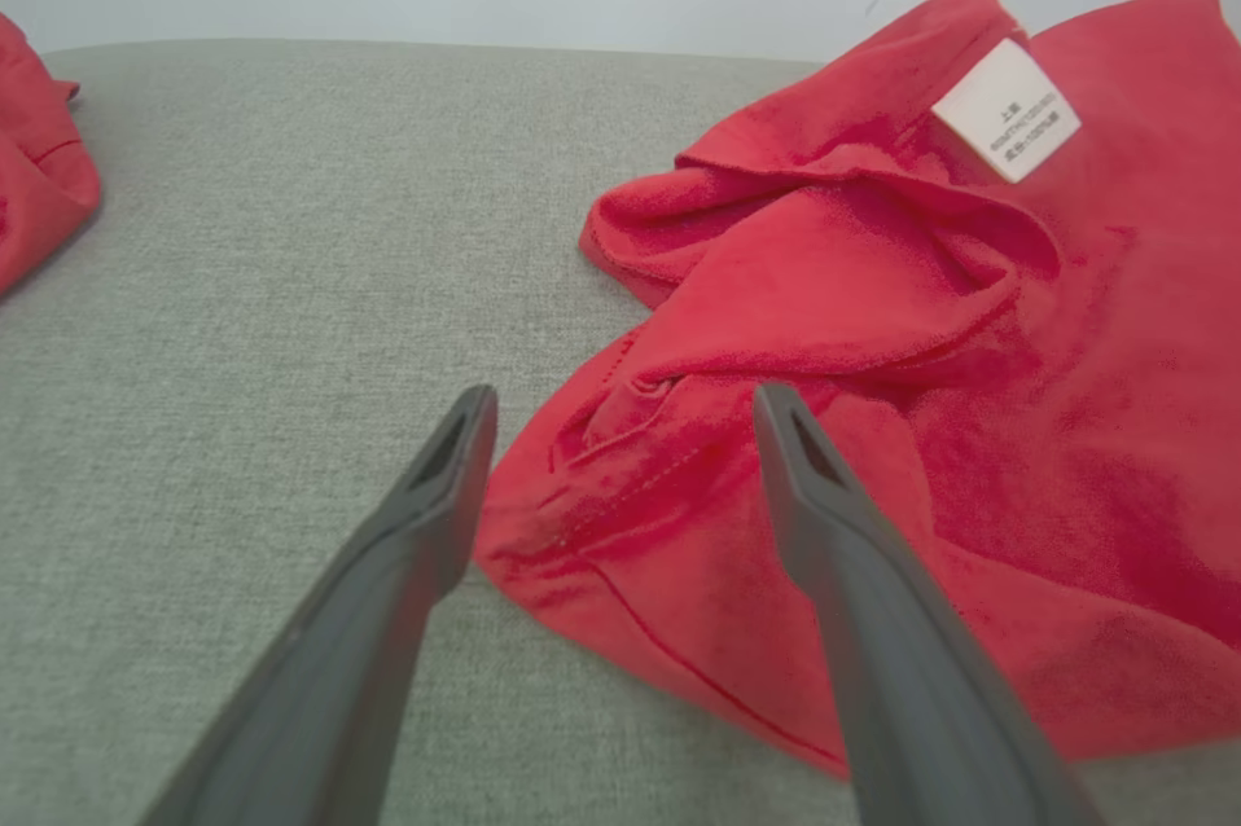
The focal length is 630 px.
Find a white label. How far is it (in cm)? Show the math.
Position in the image: (1005, 109)
Opposite edges: (969, 71), (1049, 154)
Span in pixels = sqrt((1049 - 969)^2 + (154 - 71)^2) = 115 px
Real span: about 3.1 cm
Depth = focal length * real span / span in pixels = 630 * 3.1 / 115 = 17.0 cm
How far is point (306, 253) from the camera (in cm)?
19.3
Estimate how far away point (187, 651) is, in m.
0.12
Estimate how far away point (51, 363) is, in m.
0.16
